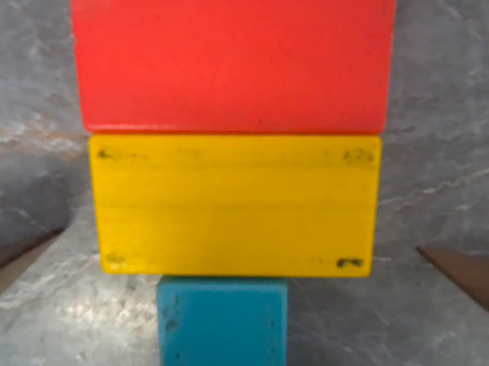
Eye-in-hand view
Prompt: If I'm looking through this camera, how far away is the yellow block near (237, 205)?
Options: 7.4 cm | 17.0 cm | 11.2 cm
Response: 7.4 cm

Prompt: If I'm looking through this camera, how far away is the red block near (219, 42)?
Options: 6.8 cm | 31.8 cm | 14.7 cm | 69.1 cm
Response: 6.8 cm

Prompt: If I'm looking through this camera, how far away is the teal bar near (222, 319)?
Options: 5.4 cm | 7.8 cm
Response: 7.8 cm

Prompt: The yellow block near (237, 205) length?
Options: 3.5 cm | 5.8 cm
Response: 5.8 cm

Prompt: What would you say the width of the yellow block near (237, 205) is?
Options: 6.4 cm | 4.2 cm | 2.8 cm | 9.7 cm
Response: 2.8 cm

